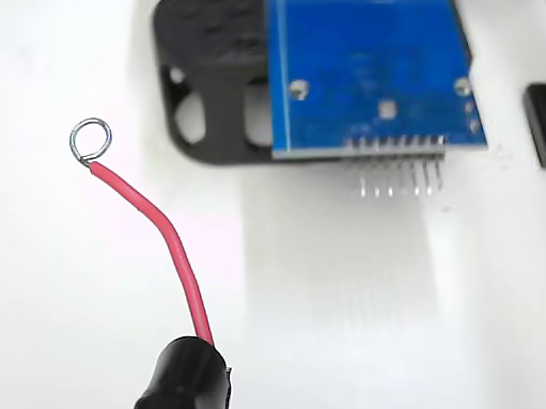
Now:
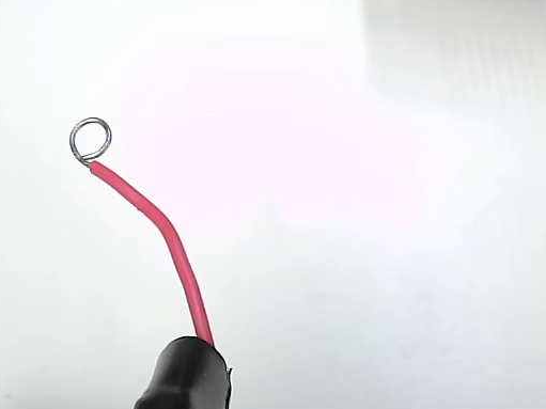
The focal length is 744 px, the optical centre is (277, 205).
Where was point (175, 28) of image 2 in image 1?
[68, 273]
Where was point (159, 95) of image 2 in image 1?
[62, 337]
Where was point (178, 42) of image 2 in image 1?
[72, 286]
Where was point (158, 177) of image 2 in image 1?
[69, 408]
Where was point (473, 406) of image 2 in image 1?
out of view
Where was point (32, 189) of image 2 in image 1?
out of view
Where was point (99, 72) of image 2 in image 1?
[12, 317]
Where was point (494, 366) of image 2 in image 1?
out of view
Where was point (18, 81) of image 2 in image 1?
out of view
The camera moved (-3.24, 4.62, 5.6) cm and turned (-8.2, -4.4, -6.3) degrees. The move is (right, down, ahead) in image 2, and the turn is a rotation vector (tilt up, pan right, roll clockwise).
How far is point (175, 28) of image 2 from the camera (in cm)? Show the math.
In image 1: (68, 273)
Lens distortion: too large to triangulate
Depth by eye ~ 29.4 cm
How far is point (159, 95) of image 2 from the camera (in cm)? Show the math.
In image 1: (62, 337)
Lens distortion: too large to triangulate
Depth by eye ~ 27.9 cm
